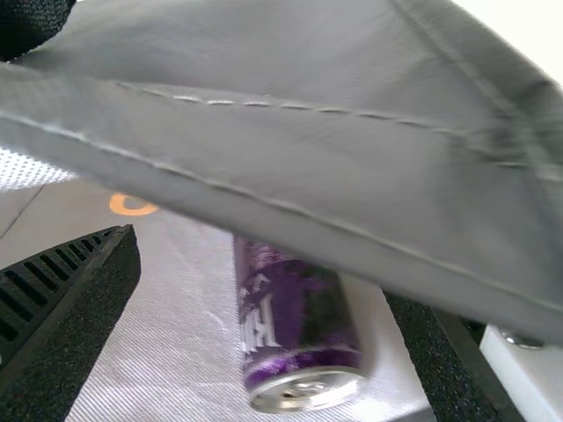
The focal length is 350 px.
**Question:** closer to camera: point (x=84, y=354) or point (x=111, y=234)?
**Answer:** point (x=84, y=354)

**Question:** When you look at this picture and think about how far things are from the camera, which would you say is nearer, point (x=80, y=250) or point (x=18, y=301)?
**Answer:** point (x=18, y=301)

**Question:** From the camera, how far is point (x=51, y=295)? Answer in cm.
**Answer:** 7.7 cm

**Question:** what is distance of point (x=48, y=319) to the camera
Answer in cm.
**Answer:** 7.0 cm

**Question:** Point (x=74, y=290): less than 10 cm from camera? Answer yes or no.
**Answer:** yes

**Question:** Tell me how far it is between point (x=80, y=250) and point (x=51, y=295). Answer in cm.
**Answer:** 2.0 cm

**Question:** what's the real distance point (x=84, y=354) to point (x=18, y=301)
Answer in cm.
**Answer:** 1.9 cm

